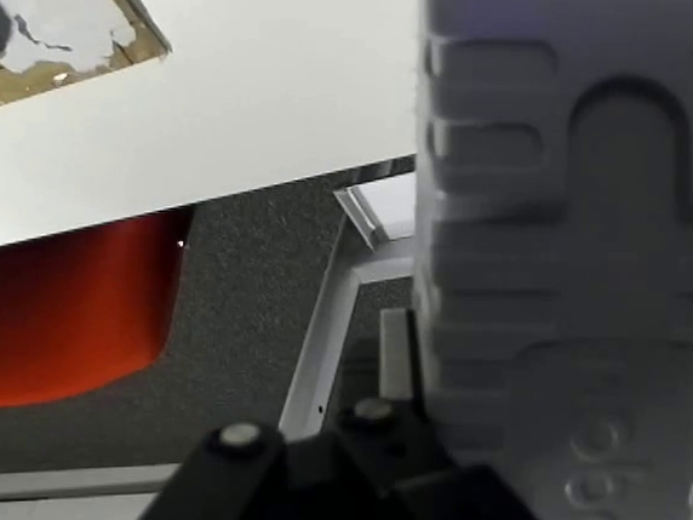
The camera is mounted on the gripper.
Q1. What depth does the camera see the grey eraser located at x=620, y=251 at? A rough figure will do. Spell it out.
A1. twelve centimetres

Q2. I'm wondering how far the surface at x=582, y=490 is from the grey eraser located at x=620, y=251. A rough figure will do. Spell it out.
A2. four centimetres

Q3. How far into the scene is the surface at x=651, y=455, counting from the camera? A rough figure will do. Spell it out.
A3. thirteen centimetres

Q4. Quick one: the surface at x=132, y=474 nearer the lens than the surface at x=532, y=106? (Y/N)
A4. N

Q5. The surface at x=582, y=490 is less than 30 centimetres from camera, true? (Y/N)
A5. Y

